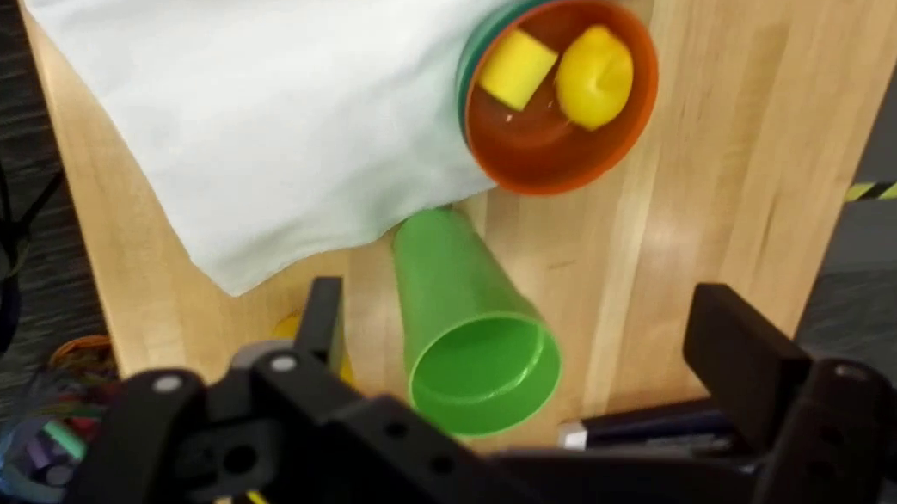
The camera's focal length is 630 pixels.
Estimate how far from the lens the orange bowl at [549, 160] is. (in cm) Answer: 43.3 centimeters
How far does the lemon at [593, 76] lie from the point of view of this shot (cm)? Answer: 37.9 centimeters
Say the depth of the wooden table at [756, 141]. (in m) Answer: 0.486 meters
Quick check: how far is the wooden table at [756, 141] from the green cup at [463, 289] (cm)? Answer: 28.2 centimeters
